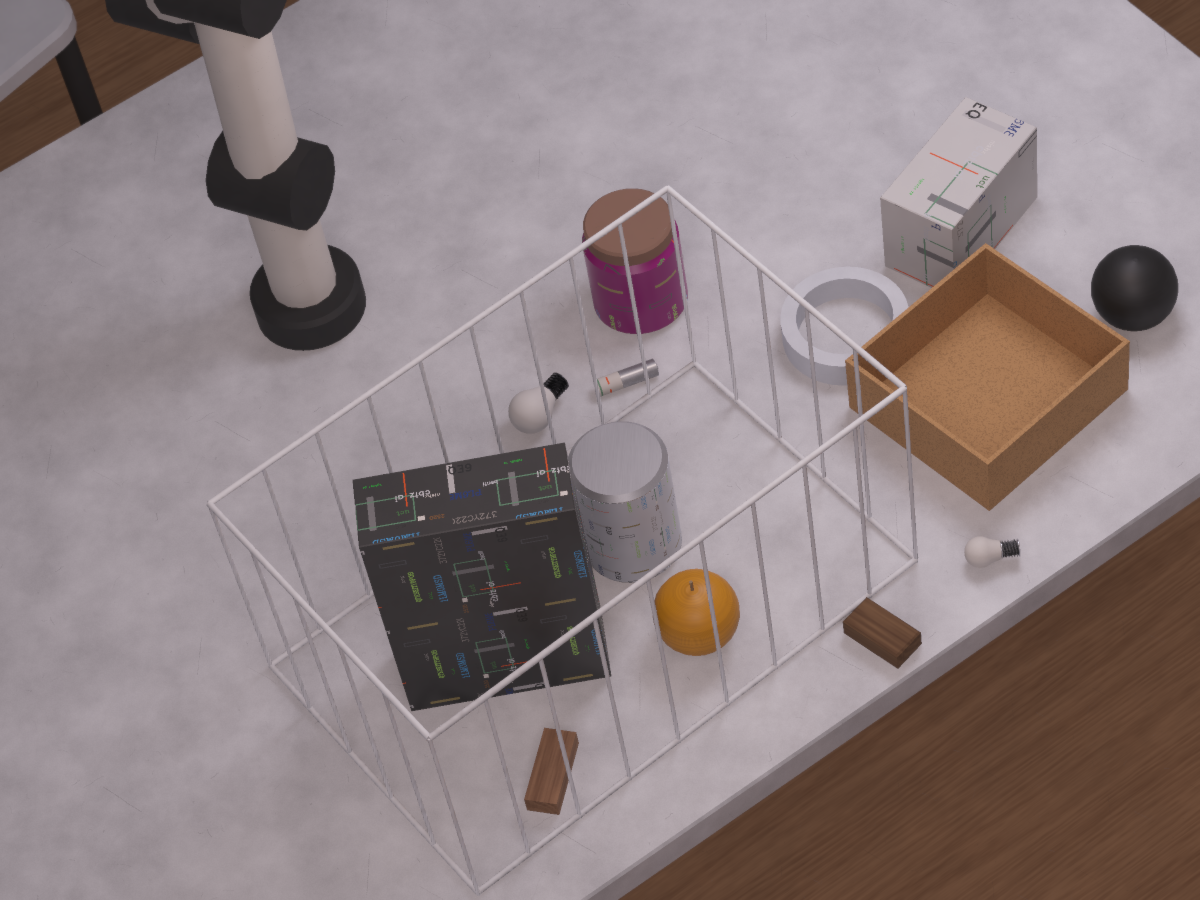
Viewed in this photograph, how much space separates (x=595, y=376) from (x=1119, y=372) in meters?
0.396

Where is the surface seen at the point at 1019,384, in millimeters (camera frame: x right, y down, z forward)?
(323, -50, 2339)

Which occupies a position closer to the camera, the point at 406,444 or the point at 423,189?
the point at 406,444

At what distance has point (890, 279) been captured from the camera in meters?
2.421

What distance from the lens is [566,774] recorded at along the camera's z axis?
2.169 meters

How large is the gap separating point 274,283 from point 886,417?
500 millimetres

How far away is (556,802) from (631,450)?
26.2 cm

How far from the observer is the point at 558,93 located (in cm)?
258.8

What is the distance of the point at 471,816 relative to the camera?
2171 mm

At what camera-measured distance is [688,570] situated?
7.262 ft

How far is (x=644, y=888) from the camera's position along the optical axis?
10.040ft

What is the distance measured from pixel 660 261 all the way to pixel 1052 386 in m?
0.317

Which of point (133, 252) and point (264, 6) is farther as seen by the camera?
point (133, 252)

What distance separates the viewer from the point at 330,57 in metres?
2.647

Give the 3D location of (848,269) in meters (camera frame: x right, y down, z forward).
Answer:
(0.196, -0.143, 2.401)

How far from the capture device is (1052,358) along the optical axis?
235.0 centimetres

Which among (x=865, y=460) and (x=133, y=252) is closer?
(x=865, y=460)

